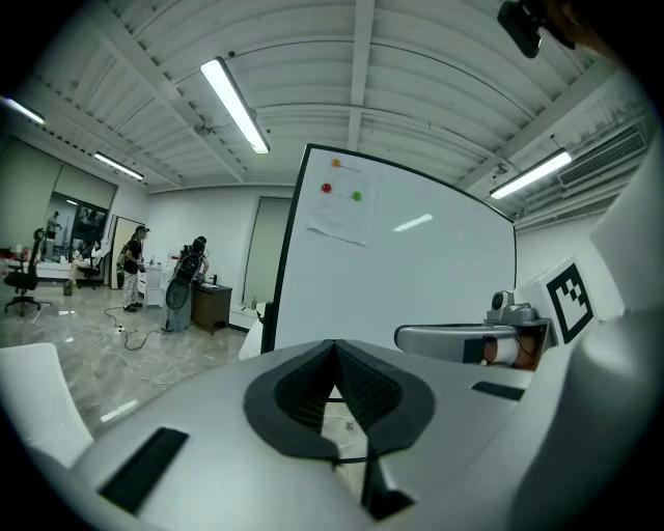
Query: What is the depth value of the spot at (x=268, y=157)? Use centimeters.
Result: It's about 202.7 centimeters away.
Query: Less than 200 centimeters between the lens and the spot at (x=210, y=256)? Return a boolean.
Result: false
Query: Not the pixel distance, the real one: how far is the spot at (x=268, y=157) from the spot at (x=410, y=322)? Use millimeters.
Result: About 2714 millimeters, straight-line.
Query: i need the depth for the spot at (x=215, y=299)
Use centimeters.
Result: The spot at (x=215, y=299) sits about 217.5 centimeters away.
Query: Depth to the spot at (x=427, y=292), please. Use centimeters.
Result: Looks like 49.0 centimeters.
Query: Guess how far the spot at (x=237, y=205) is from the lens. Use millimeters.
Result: The depth is 2648 millimeters.
